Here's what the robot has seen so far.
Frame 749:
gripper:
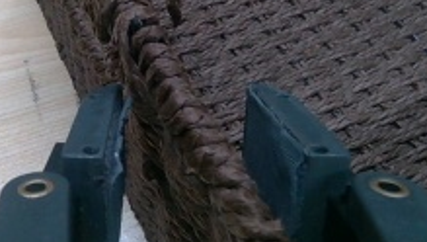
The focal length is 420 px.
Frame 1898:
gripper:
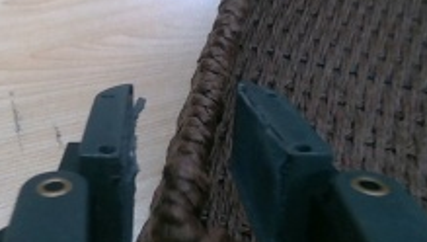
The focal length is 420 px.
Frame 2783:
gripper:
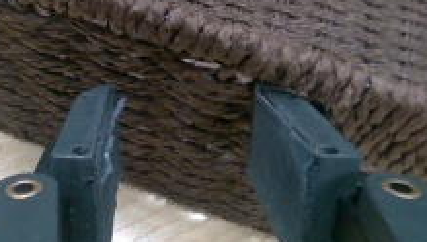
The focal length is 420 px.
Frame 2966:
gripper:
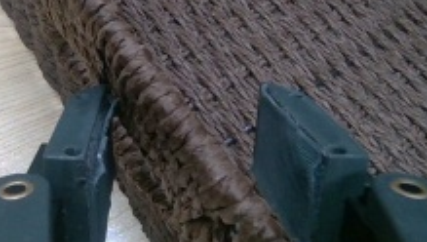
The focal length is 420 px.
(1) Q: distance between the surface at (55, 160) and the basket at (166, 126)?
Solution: In the real scene, the surface at (55, 160) and the basket at (166, 126) are separated by 2.3 centimetres, point to point.
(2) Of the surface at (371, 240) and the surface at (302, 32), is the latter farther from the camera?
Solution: yes
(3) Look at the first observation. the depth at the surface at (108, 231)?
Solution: In camera coordinates, the surface at (108, 231) has a depth of 7.6 centimetres.
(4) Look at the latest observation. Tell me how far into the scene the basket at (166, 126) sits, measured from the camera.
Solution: The depth of the basket at (166, 126) is 8.4 centimetres.
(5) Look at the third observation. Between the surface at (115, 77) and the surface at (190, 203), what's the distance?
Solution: The vector from the surface at (115, 77) to the surface at (190, 203) has a length of 8.7 centimetres.
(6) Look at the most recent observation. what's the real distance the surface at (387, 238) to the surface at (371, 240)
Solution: The distance separating the surface at (387, 238) and the surface at (371, 240) is roughly 0.7 centimetres.
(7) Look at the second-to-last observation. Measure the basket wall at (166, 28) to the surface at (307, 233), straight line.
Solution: Taking depth into account, the basket wall at (166, 28) and the surface at (307, 233) are 5.0 centimetres apart.
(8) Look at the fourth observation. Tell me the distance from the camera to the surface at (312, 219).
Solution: The surface at (312, 219) has a depth from the camera of 8.1 centimetres.
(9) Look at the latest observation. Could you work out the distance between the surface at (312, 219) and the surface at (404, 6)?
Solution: The Euclidean distance from the surface at (312, 219) to the surface at (404, 6) measures 22.4 centimetres.
